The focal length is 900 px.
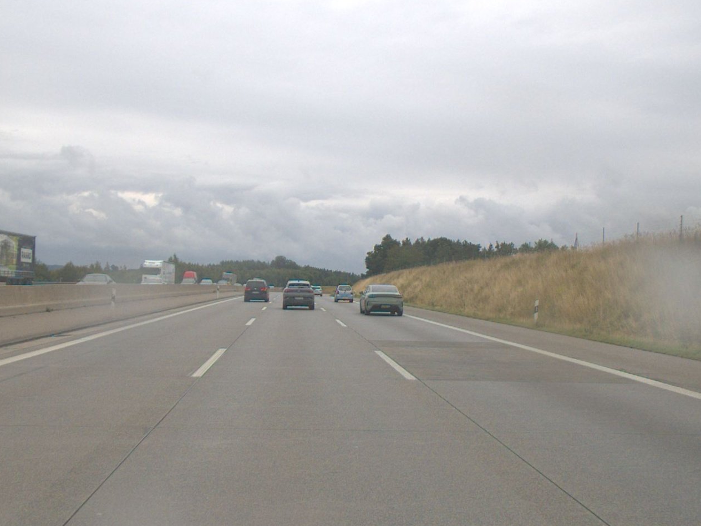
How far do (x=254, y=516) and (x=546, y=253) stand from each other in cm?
5587

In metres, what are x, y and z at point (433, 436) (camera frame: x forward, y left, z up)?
(8.97, -0.82, -1.65)

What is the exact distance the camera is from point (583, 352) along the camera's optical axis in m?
21.1

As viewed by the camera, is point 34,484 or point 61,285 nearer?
point 34,484

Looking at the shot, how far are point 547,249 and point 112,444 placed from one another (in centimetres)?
5405

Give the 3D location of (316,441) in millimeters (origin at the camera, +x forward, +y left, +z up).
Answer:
(8739, 331, -1668)

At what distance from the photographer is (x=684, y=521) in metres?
5.98

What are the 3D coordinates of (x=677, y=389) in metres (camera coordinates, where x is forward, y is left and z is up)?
(13.76, -4.96, -1.83)

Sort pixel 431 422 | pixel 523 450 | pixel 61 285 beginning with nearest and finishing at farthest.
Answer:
pixel 523 450 < pixel 431 422 < pixel 61 285

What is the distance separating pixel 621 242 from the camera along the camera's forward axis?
4583 centimetres

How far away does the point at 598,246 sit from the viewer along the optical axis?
165 feet

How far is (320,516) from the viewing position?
233 inches

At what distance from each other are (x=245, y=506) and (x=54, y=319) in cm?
2423

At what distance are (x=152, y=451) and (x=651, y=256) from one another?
35200mm

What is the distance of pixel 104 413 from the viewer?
10.2 m

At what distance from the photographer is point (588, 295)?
41693 mm

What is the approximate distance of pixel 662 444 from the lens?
891 cm

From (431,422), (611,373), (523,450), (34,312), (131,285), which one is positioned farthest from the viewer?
(131,285)

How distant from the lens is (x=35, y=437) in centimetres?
842

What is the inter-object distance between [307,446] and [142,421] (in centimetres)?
211

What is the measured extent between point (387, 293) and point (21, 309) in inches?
745

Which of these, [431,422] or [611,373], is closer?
[431,422]

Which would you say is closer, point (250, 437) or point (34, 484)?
point (34, 484)
